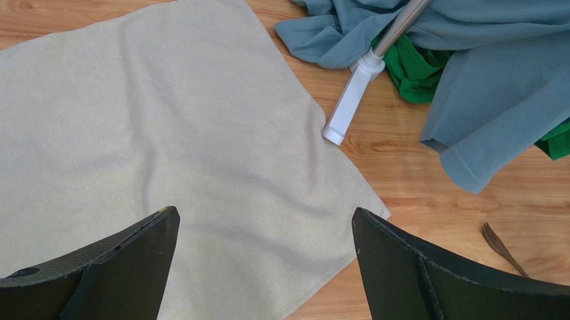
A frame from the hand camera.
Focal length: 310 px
> how far left-right is the grey-blue cloth @ (500, 103) relative to the hand
(1) right 267 mm
(2) left 267 mm
1
> Robot self-check: advance 400 mm in gripper direction; still short of the grey-blue cloth @ (500, 103)?
(1) No
(2) Yes
1
